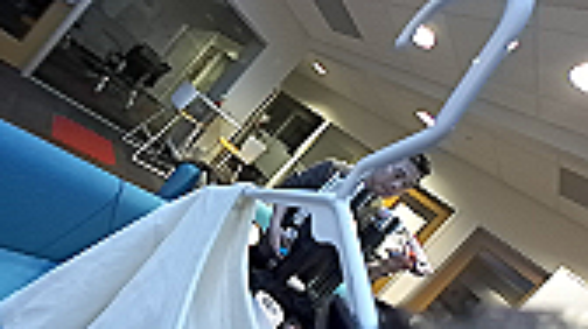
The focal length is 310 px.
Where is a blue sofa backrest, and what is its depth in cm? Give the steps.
Position in the image: (68, 204)
Opposite edges: (37, 252), (82, 161)
Span in pixels = √((82 - 37)² + (252 - 161)²) = 102 px
True span ≈ 29.7 cm
Depth = focal length · true span / span in pixels = 310 · 29.7 / 102 = 90.3 cm
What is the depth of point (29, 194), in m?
0.88
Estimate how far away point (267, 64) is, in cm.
419.7
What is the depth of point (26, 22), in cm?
321.1
